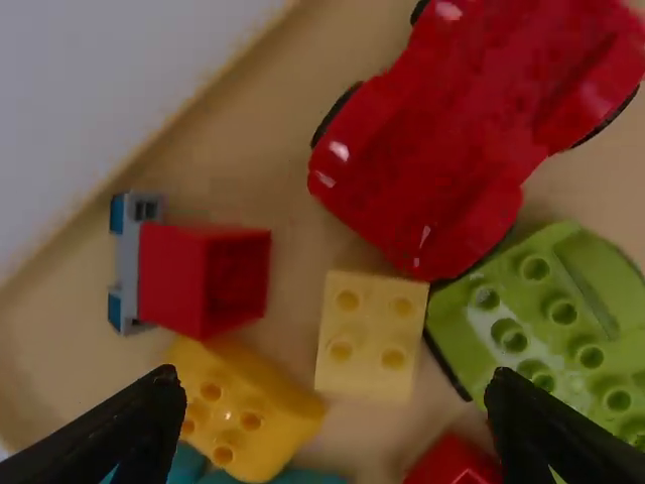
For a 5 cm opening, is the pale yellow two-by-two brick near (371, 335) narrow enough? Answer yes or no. yes
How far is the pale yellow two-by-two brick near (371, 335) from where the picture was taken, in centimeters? 12.8 cm
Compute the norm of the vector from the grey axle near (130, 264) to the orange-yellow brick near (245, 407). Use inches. 2.5 in
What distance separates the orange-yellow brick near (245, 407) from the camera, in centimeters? 13.4 cm
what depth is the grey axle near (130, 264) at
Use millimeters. 134 mm
